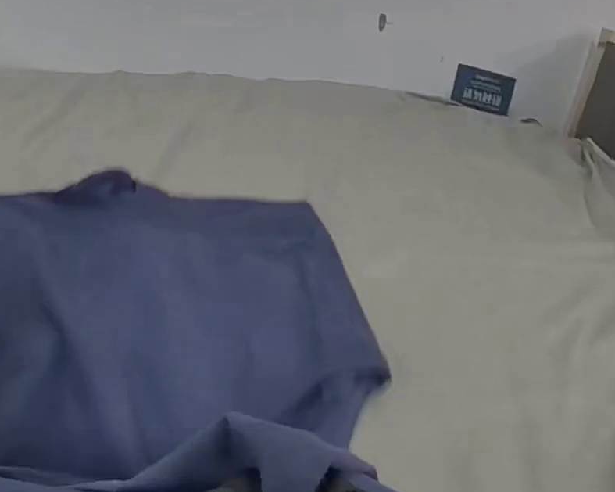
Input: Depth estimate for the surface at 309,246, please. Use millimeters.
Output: Its depth is about 398 mm.
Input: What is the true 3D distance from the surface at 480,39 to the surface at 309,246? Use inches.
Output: Estimated: 37.1 in.
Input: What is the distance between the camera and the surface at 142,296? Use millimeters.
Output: About 315 mm from the camera.
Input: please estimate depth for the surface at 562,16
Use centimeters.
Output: Around 98.6 cm.
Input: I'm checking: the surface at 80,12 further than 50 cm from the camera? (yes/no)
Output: Yes
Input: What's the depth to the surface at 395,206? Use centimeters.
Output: The camera is 50.9 cm from the surface at 395,206.
